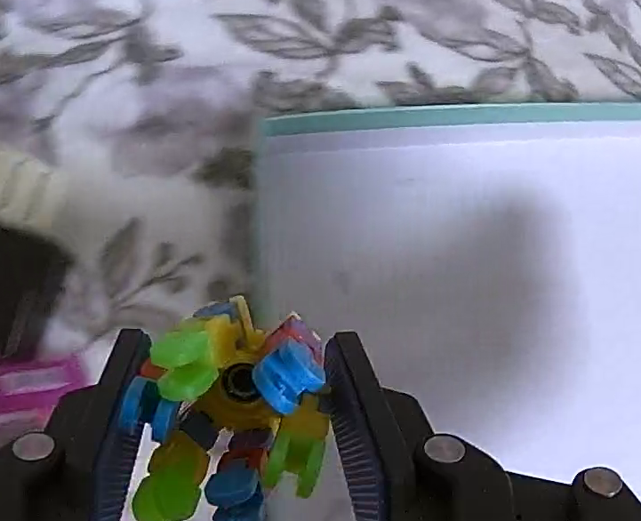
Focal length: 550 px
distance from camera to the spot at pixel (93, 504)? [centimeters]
Depth: 6.7 centimeters.

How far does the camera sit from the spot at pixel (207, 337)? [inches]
4.1 inches.

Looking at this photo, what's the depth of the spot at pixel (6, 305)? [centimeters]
Looks like 18.9 centimeters.

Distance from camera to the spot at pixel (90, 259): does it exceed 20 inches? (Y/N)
N

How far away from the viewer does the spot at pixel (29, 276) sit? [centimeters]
Estimated at 19.2 centimeters.

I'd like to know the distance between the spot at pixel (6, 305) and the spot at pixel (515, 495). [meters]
About 0.191 meters apart.

